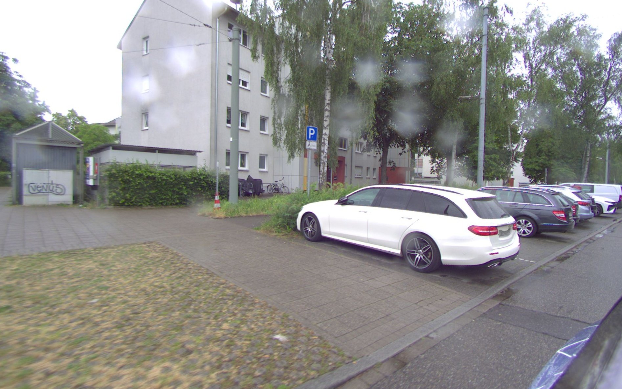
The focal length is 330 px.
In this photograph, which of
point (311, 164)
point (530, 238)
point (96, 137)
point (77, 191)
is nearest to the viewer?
point (530, 238)

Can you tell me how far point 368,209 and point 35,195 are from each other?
1332 centimetres

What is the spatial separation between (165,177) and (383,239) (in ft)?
32.7

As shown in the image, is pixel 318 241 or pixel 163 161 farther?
pixel 163 161

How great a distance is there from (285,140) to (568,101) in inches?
1061

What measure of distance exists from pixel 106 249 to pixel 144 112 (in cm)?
2078

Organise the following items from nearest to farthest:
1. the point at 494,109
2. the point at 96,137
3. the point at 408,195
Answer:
the point at 408,195
the point at 494,109
the point at 96,137

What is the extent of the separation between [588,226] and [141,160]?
59.1 feet

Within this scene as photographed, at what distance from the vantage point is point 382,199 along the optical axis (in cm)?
655

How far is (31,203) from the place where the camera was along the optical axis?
12.5m

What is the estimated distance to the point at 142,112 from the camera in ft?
78.1

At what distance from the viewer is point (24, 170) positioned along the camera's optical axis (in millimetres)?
12298

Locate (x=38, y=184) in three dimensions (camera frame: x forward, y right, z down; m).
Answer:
(12.60, -10.67, -0.37)

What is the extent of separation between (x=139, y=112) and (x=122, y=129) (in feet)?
8.82

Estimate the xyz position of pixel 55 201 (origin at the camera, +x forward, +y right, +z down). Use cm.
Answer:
(1295, -1029, 29)

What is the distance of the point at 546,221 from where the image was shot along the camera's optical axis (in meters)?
9.54

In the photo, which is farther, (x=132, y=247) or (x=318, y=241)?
(x=318, y=241)

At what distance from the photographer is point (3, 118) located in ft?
92.9

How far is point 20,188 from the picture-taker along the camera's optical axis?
1245 centimetres

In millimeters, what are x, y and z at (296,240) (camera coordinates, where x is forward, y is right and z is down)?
(7841, -346, 1050)

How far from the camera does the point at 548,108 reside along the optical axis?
29.9 m

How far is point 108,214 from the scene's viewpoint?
1024 centimetres

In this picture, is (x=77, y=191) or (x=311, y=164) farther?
(x=311, y=164)
